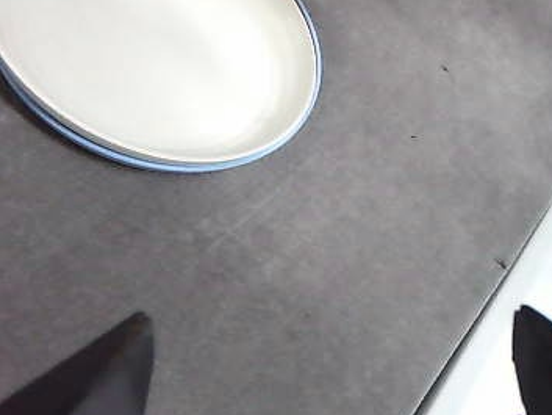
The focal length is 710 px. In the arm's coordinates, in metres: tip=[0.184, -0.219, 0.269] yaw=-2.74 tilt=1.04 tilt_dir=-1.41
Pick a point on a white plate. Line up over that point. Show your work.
White plate: at (147, 33)
Spot straight below the gripper: below the picture
Error right in the picture ≈ -0.037 m
Error up in the picture ≈ 0.278 m
Picture right, in the arm's axes = (cos(yaw), sin(yaw)) = (cos(-2.74), sin(-2.74)) = (-0.920, -0.391)
Picture up, in the arm's axes = (-sin(yaw), cos(yaw)) = (0.391, -0.920)
Move = error right × picture right + error up × picture up = -0.037 × (-0.920, -0.391) + 0.278 × (0.391, -0.920) = (0.143, -0.241) m
Target = tip + move = (0.184, -0.219) + (0.143, -0.241) = (0.327, -0.460) m
Distance to move = √(0.143² + (-0.241)²) = 0.280 m
Lined up to begin with (within 0.02 m)? 0.280 ≥ 0.02, so no
